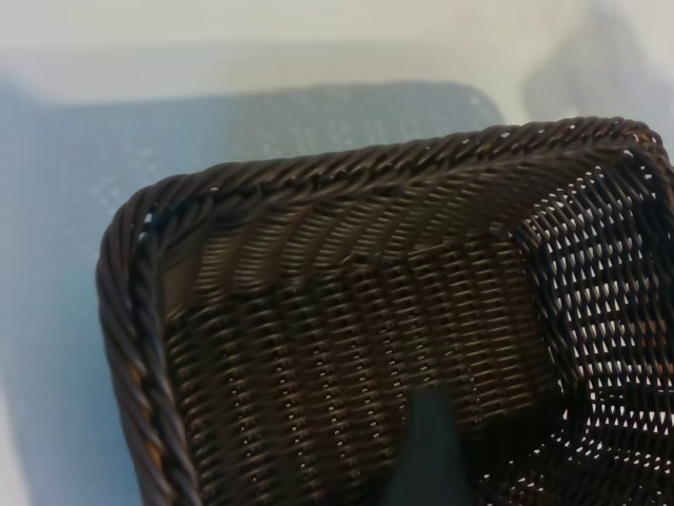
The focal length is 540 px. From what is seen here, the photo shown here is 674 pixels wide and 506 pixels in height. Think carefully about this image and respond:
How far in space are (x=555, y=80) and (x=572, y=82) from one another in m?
0.010

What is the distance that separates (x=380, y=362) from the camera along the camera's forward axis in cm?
18.9

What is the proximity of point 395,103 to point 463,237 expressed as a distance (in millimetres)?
58

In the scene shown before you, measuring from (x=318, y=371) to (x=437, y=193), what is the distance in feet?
0.228

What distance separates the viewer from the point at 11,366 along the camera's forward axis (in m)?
0.154

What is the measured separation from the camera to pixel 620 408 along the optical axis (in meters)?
0.204

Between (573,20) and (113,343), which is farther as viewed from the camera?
(573,20)

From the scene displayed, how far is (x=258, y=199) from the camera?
130 millimetres

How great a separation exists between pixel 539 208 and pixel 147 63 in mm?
147

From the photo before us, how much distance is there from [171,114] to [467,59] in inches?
4.89

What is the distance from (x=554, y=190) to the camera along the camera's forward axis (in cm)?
19.4

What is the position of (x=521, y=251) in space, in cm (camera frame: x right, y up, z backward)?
(7.1, -0.5, -21.8)

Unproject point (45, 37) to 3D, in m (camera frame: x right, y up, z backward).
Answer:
(-0.090, 0.061, -0.166)

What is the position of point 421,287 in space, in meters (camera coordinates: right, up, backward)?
(0.029, -0.018, -0.198)

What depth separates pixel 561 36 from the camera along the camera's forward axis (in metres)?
0.252

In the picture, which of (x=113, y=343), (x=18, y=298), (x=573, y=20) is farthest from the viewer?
(x=573, y=20)

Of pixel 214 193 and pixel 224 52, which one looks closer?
pixel 214 193

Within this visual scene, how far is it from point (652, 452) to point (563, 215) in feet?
0.290

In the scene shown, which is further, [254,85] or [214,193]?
[254,85]

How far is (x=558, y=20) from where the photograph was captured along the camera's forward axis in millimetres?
252

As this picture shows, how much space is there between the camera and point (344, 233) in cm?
16.9

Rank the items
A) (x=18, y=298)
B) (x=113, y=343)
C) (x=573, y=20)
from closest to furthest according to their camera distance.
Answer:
(x=113, y=343) → (x=18, y=298) → (x=573, y=20)

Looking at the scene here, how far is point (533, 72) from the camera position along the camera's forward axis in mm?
243
